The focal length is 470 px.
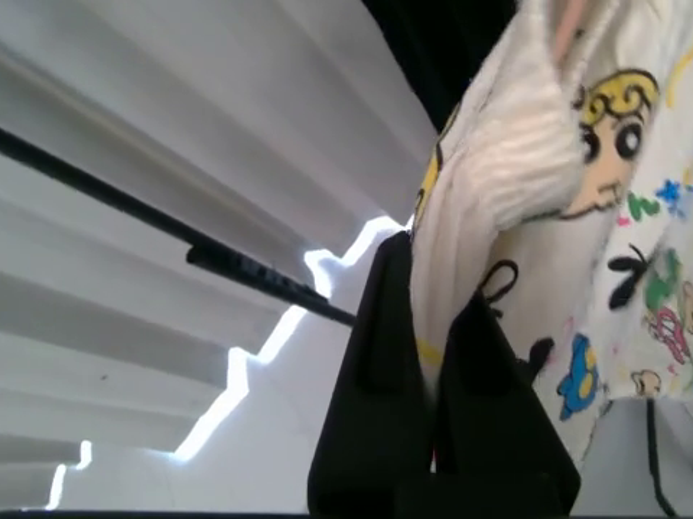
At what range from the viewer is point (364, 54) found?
1031mm

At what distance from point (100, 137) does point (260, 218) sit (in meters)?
0.425

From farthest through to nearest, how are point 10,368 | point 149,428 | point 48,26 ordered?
point 149,428 > point 10,368 > point 48,26

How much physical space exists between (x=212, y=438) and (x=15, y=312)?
63.2 centimetres

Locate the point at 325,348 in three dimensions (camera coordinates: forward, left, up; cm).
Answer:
(132.9, 5.6, -24.9)

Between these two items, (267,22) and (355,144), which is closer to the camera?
(267,22)

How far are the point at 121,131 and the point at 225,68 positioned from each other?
0.238m

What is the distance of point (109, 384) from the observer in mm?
1383

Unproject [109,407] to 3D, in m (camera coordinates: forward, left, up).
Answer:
(1.458, 0.714, -0.447)

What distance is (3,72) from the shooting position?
784mm

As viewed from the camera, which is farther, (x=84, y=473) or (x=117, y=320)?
(x=84, y=473)

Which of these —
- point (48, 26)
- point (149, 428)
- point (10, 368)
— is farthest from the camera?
point (149, 428)

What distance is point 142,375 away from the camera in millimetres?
1424

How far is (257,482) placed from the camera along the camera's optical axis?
50.79 inches

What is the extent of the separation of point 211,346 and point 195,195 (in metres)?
0.548

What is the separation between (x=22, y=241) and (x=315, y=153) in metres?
0.646

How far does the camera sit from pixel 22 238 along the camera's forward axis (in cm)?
97.9

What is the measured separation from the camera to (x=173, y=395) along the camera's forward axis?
5.009 ft

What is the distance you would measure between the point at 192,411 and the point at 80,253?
2.112ft

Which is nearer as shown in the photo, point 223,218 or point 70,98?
point 70,98

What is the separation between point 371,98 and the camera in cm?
112.2

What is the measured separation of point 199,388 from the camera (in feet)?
4.889

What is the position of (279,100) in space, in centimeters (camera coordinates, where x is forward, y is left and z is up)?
(102.7, 14.3, 34.4)
